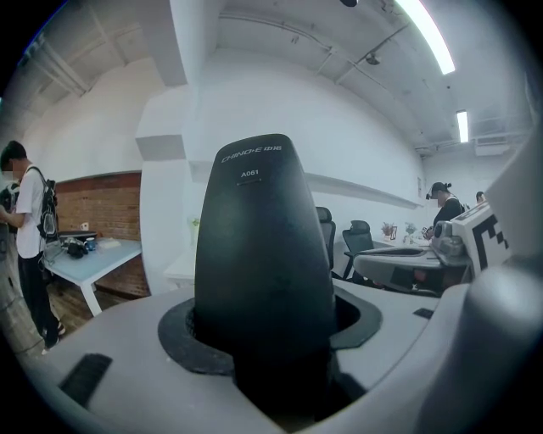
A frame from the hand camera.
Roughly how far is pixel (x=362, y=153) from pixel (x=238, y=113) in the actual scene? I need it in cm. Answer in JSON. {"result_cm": 156}
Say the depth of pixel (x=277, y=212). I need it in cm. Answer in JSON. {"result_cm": 8}
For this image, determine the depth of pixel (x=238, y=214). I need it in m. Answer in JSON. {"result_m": 0.08}
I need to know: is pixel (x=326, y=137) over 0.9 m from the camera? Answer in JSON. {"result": true}
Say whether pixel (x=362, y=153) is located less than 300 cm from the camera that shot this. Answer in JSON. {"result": true}
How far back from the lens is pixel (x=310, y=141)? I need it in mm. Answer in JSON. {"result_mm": 1146}
